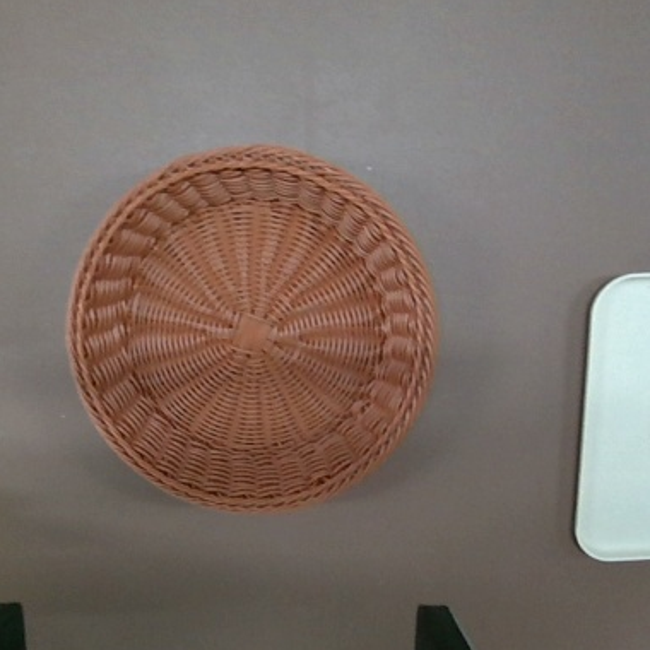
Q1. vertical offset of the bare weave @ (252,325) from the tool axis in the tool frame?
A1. Up 4.9 cm.

